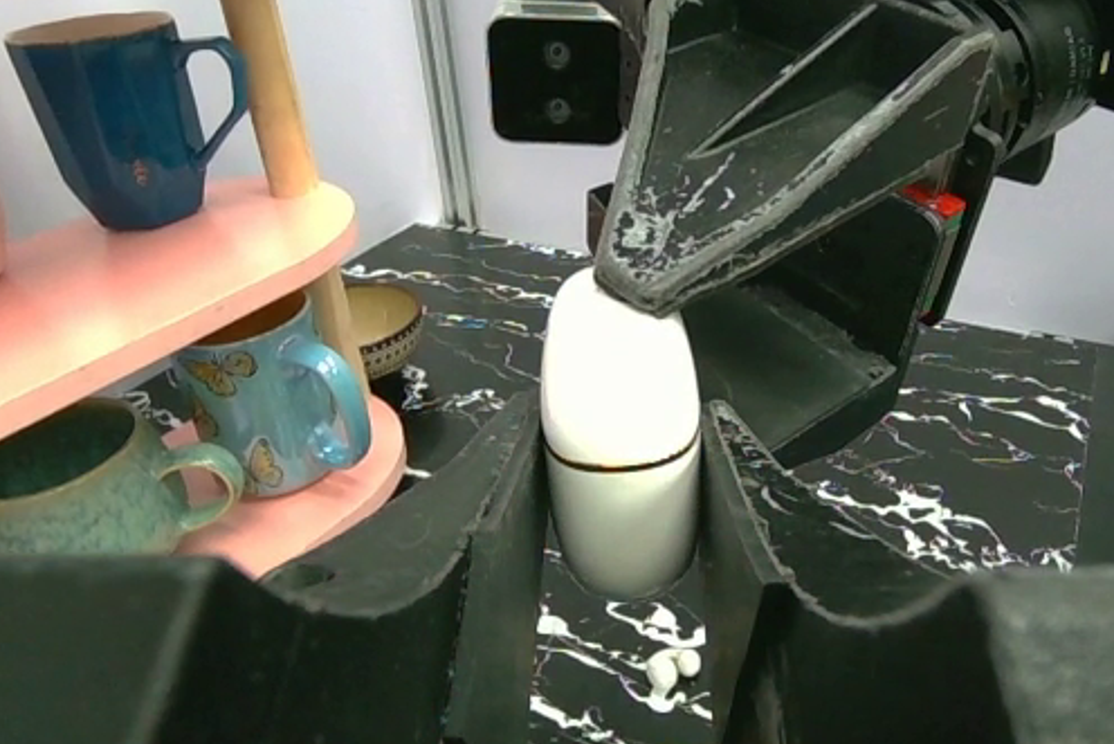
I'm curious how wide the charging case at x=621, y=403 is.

about 0.022 m

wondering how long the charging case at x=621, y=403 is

about 0.042 m

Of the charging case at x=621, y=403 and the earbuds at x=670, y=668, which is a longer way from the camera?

the earbuds

